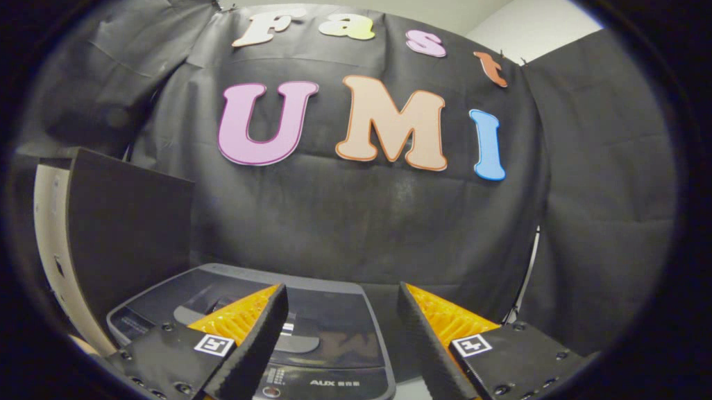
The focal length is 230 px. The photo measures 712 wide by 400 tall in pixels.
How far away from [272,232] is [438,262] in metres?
0.471

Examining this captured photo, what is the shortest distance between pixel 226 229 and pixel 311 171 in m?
0.298

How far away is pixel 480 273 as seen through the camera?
2.034 ft

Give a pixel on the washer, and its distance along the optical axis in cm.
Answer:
[289, 344], 21.6 cm

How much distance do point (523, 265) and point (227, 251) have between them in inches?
40.34

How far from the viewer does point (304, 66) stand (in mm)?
577

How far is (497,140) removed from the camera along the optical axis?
2.204ft

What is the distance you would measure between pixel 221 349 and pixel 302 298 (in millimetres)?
333

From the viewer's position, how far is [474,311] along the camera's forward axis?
2.031 feet

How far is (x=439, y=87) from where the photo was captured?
644mm

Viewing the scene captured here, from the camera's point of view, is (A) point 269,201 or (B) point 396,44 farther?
(B) point 396,44

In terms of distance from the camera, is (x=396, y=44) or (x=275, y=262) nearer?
(x=275, y=262)

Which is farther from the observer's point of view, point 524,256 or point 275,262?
point 524,256

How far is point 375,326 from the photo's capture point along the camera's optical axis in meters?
0.287

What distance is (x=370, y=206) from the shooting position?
1.927 feet

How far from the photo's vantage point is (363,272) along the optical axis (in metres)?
0.578

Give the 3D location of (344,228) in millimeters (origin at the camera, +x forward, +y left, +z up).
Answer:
(579, 29, -84)

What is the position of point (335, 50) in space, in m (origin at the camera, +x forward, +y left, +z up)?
(0.598, 0.064, 0.568)
